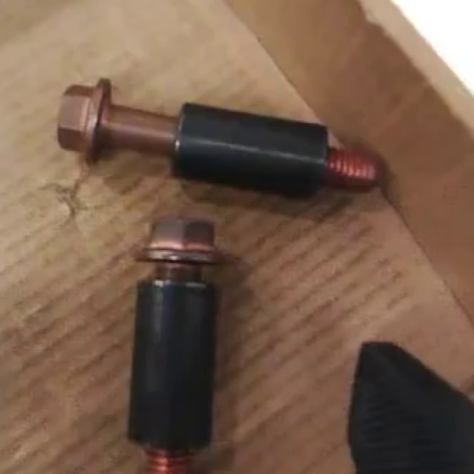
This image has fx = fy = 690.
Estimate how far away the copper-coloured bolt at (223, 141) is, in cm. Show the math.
True size: about 7.2 cm
Edge pixels: (61, 114), (378, 167)
Apparent size = sqrt((378 - 61)^2 + (167 - 114)^2) = 321 px
Distance = focal length * true size / apparent size = 690 * 7.2 / 321 = 15.5 cm
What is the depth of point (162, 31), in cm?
17.4
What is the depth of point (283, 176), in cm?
15.3
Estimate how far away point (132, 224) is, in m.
0.16
